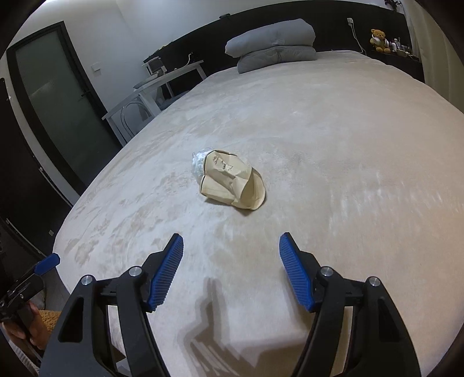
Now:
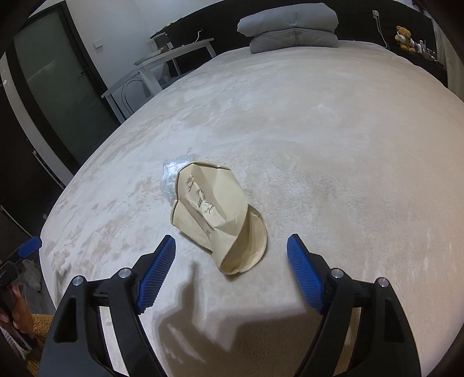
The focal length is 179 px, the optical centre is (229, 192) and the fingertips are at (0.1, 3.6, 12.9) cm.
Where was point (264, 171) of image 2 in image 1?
[258, 156]
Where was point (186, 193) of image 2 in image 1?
[213, 165]
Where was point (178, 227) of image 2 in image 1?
[205, 193]
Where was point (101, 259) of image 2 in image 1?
[136, 234]
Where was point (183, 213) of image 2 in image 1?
[209, 182]
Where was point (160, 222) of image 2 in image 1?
[187, 200]
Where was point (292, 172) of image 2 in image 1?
[276, 153]
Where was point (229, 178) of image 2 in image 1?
[237, 160]
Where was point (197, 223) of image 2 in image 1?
[220, 184]
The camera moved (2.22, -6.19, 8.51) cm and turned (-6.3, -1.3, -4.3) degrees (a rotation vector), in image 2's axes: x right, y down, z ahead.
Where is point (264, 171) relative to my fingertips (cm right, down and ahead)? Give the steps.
Match in image 1: (258, 156)
Lens distortion: small
With the camera's turn undone = (258, 156) rotated by (6.3, 1.3, 4.3) degrees = (267, 137)
Disparity in y = 137 - 171 = -34 px
Pixels from centre = 137 - 192 = -55 px
Depth = (focal length * move down - pixels from centre * move ahead) / disparity = (179 * (-6.19) - (-55) * 8.51) / (-34) = (-1108.01 - (-468.05)) / (-34) = -639.96 / (-34) = 18.8 cm
Right of the camera = (x - centre x) * depth / focal length = (264 - 229) * 18.8 / 179 = 3.7 cm
Down from the camera = (y - centre y) * depth / focal length = (171 - 192) * 18.8 / 179 = -2.2 cm
From the fingertips = (right, down, depth) - fingertips = (3.7, -2.2, 18.8) - (0.1, 3.6, 12.9) = (3.6, -5.8, 5.9) cm
Between the fingers? no
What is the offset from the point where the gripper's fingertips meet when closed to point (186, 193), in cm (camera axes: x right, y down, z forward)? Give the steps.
Match in image 1: (213, 165)
Lens distortion: small
With the camera's turn undone = (213, 165) rotated by (6.3, 1.3, 4.3) degrees = (220, 144)
Disparity in y = 144 - 193 = -49 px
Pixels from centre = 144 - 192 = -48 px
Depth = (focal length * move down - pixels from centre * move ahead) / disparity = (179 * (-6.19) - (-48) * 8.51) / (-49) = (-1108.01 - (-408.48)) / (-49) = -699.53 / (-49) = 14.3 cm
Right of the camera = (x - centre x) * depth / focal length = (186 - 229) * 14.3 / 179 = -3.4 cm
Down from the camera = (y - centre y) * depth / focal length = (193 - 192) * 14.3 / 179 = 0.1 cm
From the fingertips = (right, down, depth) - fingertips = (-3.4, 0.1, 14.3) - (0.1, 3.6, 12.9) = (-3.5, -3.5, 1.4) cm
Between the fingers? no
